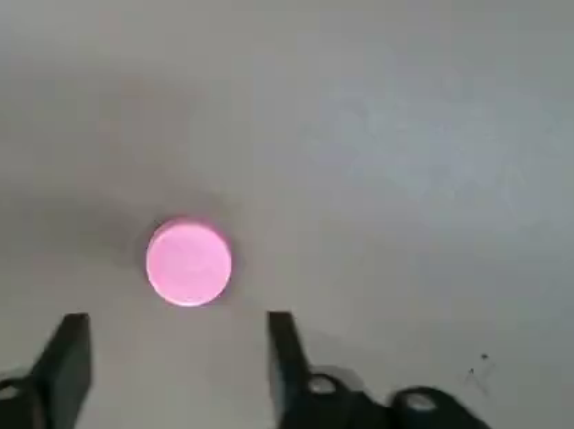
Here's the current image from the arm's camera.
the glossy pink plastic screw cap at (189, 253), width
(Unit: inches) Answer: 1.5
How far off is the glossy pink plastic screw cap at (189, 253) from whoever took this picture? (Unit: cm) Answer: 24.2
